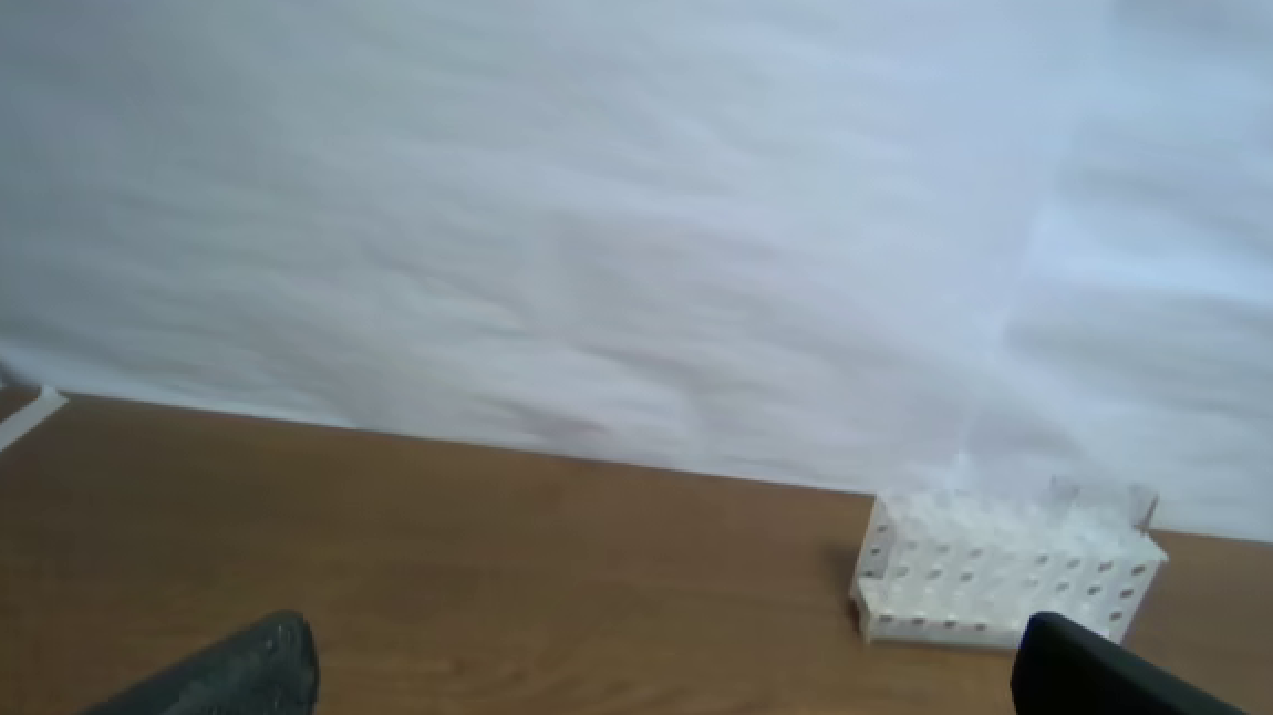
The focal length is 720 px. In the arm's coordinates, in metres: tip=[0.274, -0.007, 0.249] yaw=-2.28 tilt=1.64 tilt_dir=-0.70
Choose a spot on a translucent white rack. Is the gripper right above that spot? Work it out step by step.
Translucent white rack: at (973, 561)
Spot straight below the gripper: below the image
Error right in the image ~ 0.217 m
Error up in the image ~ 0.318 m
Image right, in the arm's axes = (cos(yaw), sin(yaw)) = (cos(-2.28), sin(-2.28)) = (-0.651, -0.759)
Image up, in the arm's axes = (-sin(yaw), cos(yaw)) = (0.759, -0.651)
Move = error right * image right + error up * image up = 0.217 * (-0.651, -0.759) + 0.318 * (0.759, -0.651) = (0.100, -0.372) m
Goal = tip + move = (0.274, -0.007) + (0.100, -0.372) = (0.374, -0.379) m
Length of the move = sqrt(0.100**2 + (-0.372)**2) = 0.385 m
Lined up (within 0.02 m)? 0.385 >= 0.02, so no
